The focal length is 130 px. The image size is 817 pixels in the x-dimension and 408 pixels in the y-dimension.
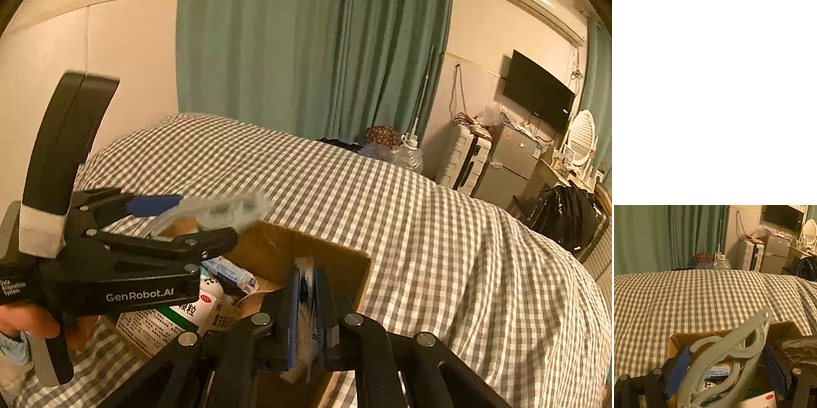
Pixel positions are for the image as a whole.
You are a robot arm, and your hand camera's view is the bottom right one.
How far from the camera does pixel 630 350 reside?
24.2 cm

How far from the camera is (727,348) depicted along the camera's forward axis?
105 mm

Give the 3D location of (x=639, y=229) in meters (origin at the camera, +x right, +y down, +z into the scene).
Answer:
(-0.713, -0.708, 0.846)

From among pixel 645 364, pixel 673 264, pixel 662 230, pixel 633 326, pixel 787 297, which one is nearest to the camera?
pixel 645 364

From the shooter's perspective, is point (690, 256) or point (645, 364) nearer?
point (645, 364)

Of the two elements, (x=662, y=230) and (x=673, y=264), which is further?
(x=673, y=264)

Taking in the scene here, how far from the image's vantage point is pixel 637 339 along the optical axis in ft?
0.881

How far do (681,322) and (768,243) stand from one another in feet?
5.603

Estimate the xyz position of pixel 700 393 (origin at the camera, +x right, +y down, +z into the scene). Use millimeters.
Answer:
(-15, 75, 90)

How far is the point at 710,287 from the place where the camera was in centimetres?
41.3

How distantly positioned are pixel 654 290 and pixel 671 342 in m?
0.294

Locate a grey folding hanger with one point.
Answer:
(727, 358)

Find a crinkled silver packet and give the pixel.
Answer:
(803, 352)

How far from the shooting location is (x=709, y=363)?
0.100 meters

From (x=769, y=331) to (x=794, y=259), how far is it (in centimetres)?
203.7

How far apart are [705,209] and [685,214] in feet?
1.065

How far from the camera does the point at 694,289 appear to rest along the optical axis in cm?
40.9

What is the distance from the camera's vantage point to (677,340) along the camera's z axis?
0.180m

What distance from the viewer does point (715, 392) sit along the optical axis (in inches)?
3.54
